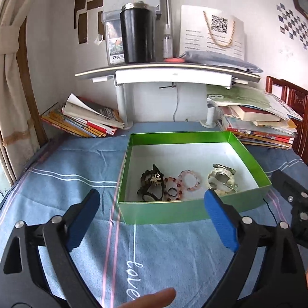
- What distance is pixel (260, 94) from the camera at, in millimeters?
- Its depth is about 370 millimeters.
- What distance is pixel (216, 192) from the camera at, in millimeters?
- Its depth is about 273 millimeters.
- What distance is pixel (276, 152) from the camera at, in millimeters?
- Its depth is about 377 millimeters.
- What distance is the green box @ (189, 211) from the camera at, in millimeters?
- Its depth is about 218 millimeters.
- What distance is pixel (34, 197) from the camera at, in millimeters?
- Its depth is about 274 millimeters.
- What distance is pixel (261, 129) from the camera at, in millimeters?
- Its depth is about 360 millimeters.
